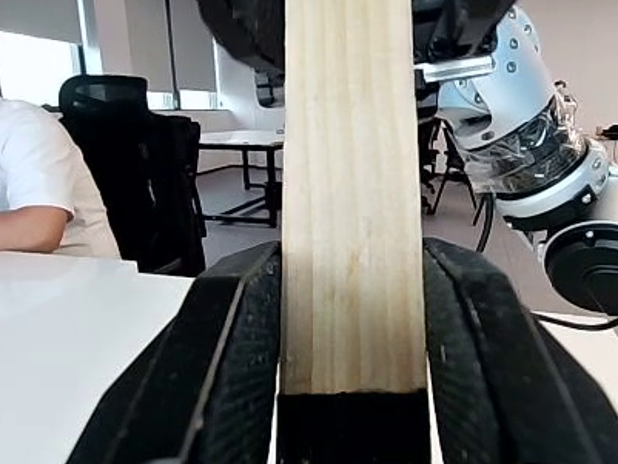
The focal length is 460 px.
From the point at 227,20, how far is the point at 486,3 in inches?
2.58

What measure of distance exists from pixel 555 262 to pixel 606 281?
3.2 centimetres

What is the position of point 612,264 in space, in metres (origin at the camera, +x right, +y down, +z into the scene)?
(0.193, 0.021, 0.287)

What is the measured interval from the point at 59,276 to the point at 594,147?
2.651 feet

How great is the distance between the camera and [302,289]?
0.306 ft

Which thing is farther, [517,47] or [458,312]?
[517,47]

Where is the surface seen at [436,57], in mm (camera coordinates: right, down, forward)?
(48, -65, 171)

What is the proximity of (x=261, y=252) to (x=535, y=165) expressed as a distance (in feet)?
0.788

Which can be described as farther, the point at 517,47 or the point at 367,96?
the point at 517,47

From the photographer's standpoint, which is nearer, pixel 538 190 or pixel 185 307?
pixel 185 307

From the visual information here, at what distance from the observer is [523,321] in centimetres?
6.3

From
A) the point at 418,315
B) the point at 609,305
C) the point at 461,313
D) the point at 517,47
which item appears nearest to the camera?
the point at 461,313

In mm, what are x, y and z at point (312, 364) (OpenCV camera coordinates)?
(1, 25, 90)

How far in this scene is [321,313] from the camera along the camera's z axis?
92 mm

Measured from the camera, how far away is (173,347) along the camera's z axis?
64mm

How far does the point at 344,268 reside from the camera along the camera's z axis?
9.3 centimetres

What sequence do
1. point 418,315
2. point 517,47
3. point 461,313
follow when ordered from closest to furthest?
point 461,313, point 418,315, point 517,47

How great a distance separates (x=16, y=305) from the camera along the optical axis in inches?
27.64

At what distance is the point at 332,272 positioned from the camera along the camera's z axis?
93 mm

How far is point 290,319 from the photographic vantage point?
92mm

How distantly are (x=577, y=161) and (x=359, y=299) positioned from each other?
25.2 centimetres

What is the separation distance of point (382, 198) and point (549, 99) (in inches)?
8.48

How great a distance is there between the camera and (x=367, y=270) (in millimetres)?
92
